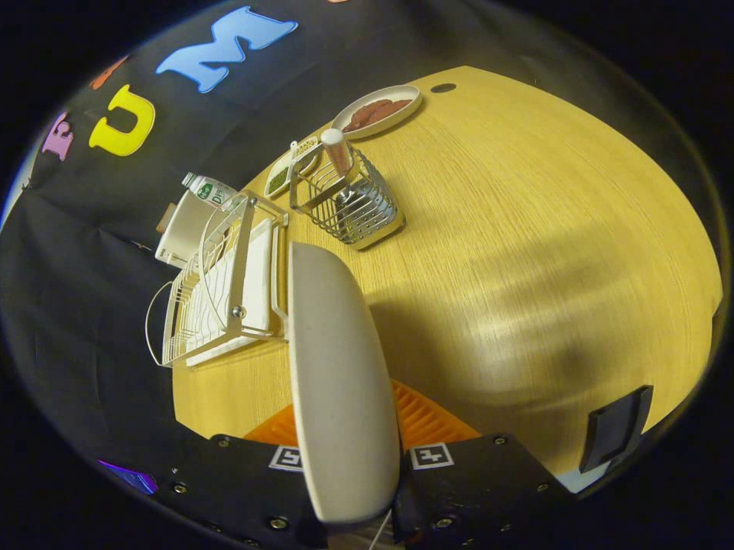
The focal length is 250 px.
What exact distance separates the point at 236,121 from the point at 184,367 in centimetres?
82.0

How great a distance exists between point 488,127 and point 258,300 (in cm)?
42.0

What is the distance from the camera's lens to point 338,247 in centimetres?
30.5

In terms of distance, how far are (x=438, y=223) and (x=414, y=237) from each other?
0.097ft

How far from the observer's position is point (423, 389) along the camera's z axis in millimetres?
174

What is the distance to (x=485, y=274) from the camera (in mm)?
184

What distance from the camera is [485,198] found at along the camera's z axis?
208 millimetres

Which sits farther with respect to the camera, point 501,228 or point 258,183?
point 258,183

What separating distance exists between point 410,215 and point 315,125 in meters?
0.567

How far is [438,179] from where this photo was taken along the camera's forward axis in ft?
0.830

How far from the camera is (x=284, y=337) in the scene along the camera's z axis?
292mm

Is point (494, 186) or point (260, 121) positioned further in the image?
point (260, 121)

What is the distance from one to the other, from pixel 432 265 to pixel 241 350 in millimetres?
324

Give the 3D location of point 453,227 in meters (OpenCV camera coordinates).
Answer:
(0.079, -0.051, 0.219)

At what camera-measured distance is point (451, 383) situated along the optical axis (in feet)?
0.538

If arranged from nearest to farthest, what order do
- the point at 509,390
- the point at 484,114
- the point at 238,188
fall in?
the point at 509,390 < the point at 484,114 < the point at 238,188

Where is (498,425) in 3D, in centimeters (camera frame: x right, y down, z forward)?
(9.3, 12.0, 12.6)

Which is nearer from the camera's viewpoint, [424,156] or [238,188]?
[424,156]

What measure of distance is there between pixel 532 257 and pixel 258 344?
1.155 feet

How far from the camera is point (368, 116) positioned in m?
0.385

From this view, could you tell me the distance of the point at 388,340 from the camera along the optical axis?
0.701 ft

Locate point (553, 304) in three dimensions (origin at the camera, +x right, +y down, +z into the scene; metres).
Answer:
(0.132, 0.022, 0.141)

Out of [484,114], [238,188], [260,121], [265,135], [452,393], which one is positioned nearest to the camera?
[452,393]
